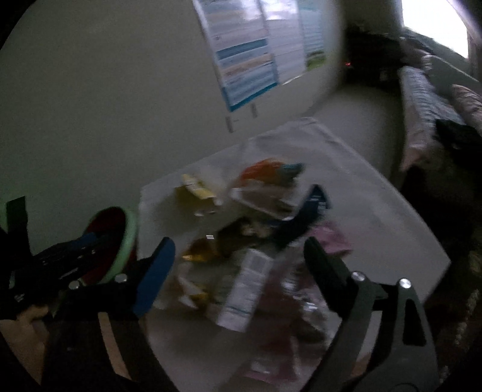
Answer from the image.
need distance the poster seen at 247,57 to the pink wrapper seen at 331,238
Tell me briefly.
820 mm
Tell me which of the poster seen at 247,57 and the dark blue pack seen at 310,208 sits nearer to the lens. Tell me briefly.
the dark blue pack
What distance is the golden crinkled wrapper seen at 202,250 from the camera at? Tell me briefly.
The golden crinkled wrapper seen at 202,250 sits about 280 mm away.
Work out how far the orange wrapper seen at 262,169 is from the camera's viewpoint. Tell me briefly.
Looks like 349 mm.
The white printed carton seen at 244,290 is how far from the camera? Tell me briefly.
Roughly 203 mm.
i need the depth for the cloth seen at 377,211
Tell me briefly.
Approximately 271 mm.
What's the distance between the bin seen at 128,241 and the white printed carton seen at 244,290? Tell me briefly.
Estimated: 260 mm.
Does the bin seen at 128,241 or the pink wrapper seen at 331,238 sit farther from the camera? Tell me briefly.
The more distant is the bin.
